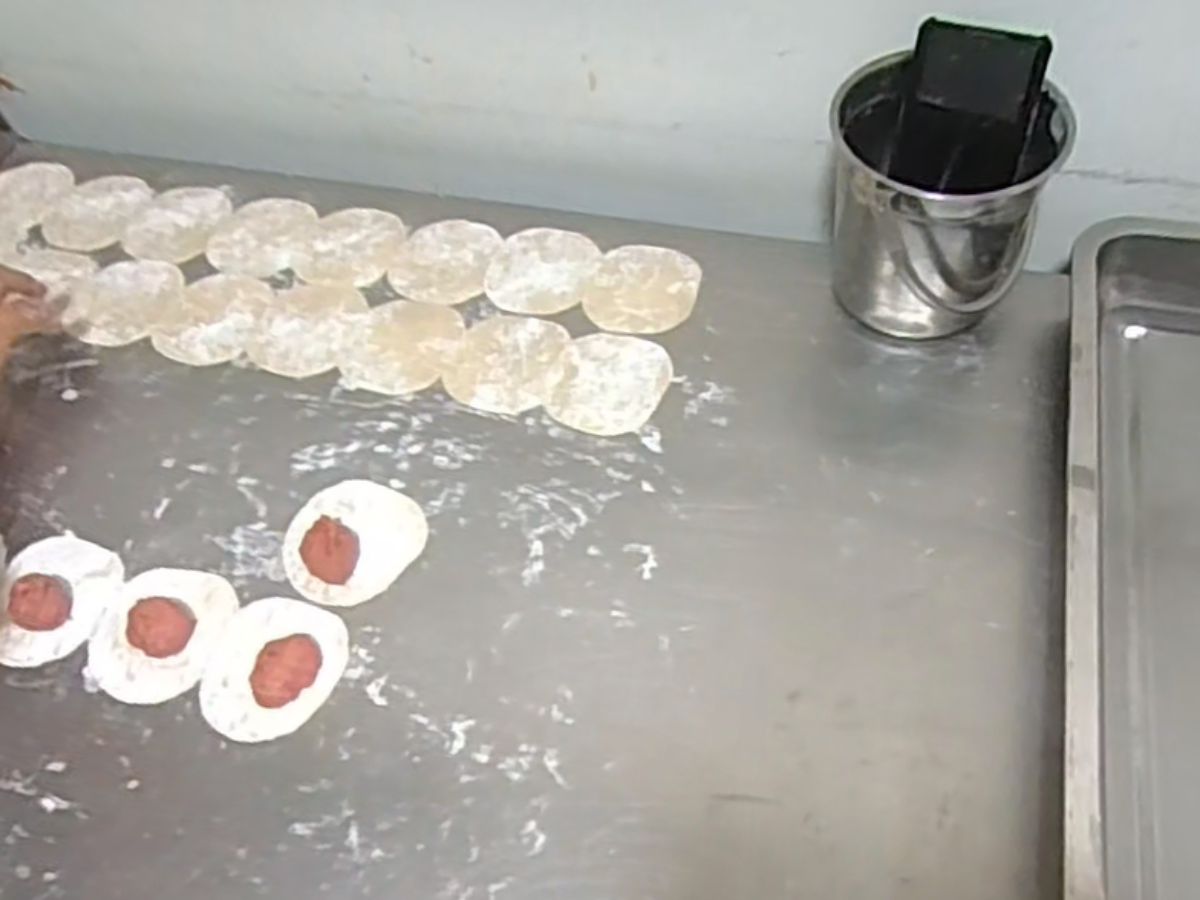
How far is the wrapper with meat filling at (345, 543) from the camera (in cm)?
60.0
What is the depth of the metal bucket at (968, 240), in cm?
63.1
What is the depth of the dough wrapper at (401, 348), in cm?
68.1
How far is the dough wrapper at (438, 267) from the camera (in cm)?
72.3
